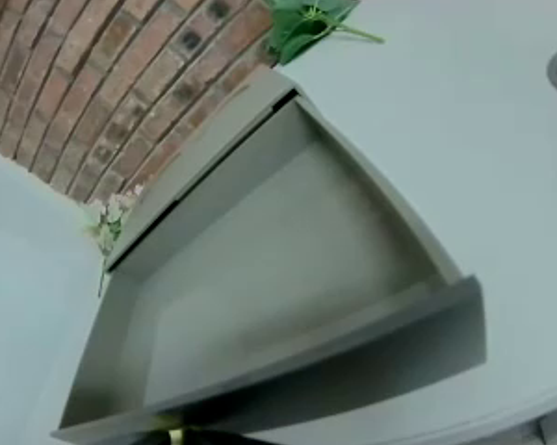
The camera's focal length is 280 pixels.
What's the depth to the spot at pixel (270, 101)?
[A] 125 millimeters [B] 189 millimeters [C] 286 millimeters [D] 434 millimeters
[B] 189 millimeters
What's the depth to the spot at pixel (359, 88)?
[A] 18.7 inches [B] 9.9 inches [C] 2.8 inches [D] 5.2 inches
[B] 9.9 inches
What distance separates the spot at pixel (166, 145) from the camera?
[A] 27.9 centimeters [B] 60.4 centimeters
[B] 60.4 centimeters
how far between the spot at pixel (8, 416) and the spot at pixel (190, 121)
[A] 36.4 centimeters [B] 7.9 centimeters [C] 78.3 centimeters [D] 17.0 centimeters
[C] 78.3 centimeters
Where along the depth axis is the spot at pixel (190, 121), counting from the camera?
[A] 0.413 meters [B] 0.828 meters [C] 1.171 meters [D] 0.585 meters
[D] 0.585 meters
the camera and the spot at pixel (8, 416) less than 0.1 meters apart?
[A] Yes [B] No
[B] No
